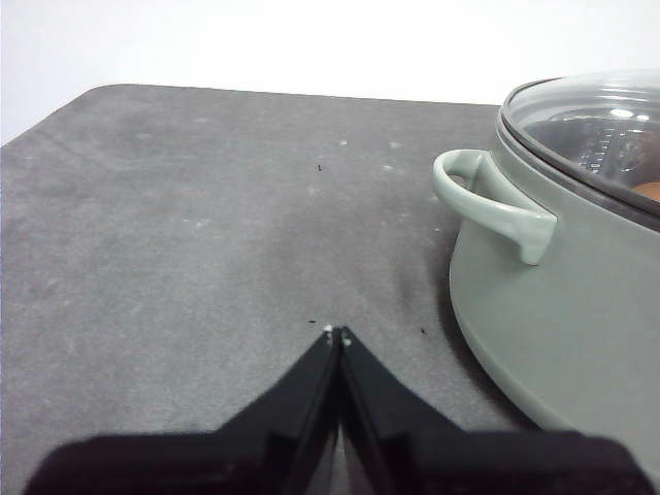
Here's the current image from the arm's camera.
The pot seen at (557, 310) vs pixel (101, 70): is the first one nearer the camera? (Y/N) Y
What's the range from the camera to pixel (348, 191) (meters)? 0.464m
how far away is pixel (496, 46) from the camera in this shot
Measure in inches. 27.5in
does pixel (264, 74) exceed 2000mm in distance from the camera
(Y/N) N
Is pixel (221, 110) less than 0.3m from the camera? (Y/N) N
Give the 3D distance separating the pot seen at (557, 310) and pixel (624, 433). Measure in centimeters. 5.4cm
